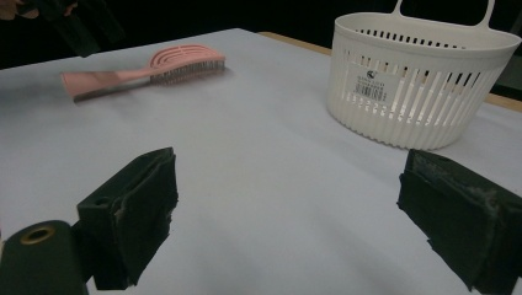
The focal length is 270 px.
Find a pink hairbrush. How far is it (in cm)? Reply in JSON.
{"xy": [179, 63], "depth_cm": 38.6}
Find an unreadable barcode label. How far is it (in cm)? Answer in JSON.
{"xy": [372, 84], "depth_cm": 24.7}
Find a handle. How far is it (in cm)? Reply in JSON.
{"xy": [483, 26], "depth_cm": 25.7}
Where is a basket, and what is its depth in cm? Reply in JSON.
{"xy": [415, 69], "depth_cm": 21.9}
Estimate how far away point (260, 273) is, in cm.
16.3
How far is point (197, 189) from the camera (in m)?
0.221
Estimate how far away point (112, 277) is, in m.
0.066
